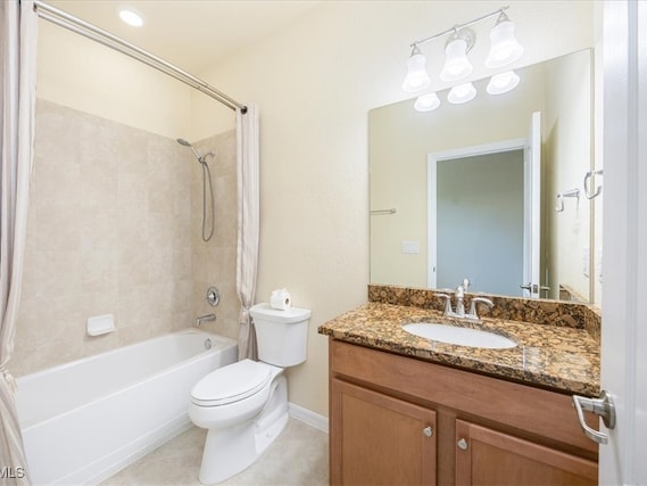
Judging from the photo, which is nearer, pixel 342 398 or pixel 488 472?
pixel 488 472

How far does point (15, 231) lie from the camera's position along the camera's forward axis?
3.54ft

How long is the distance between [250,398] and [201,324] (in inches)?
47.5

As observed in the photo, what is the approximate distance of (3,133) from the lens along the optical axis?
41.9 inches

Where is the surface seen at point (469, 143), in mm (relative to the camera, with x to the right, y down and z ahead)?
(716, -489, 1451)

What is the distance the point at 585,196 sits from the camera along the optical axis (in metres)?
1.20

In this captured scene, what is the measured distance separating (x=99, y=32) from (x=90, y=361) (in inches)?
76.8

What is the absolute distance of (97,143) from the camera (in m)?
1.92

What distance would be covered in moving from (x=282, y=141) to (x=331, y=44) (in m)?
0.65

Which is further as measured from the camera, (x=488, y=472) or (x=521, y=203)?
(x=521, y=203)

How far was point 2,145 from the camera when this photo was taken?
41.8 inches

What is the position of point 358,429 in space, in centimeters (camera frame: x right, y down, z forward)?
(14, 75, 115)

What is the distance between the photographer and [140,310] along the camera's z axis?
7.07 feet

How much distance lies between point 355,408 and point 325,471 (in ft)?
2.15

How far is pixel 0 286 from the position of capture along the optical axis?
104 centimetres

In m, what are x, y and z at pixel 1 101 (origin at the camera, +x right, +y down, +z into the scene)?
(-1.29, -0.56, 1.07)

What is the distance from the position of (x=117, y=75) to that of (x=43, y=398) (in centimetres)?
223

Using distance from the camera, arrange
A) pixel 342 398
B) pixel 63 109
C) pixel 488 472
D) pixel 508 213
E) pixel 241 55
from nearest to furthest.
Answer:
pixel 488 472 < pixel 342 398 < pixel 508 213 < pixel 63 109 < pixel 241 55

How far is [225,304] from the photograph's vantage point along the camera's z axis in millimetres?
2306

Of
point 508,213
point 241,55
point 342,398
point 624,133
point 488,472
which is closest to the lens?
point 624,133

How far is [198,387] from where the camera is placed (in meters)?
1.45

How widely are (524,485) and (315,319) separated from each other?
3.94 ft

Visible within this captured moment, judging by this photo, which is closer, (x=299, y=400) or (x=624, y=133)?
(x=624, y=133)
